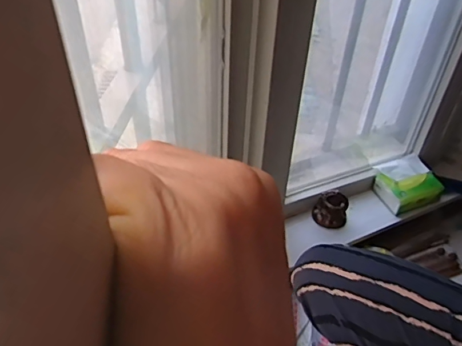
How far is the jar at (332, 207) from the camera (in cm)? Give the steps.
Edges: (330, 190), (330, 229)
True size ≈ 8.6 cm
Apparent size = 229 - 190 = 39 px
Focal length ≈ 450 px
Depth = focal length × true size / apparent size = 450 × 8.6 / 39 = 99.2 cm
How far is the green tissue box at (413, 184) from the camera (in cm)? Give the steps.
Edges: (375, 193), (432, 172)
True size ≈ 14.4 cm
Apparent size = √((432 - 375)² + (193 - 172)²) = 61 px
Depth = focal length × true size / apparent size = 450 × 14.4 / 61 = 106.2 cm
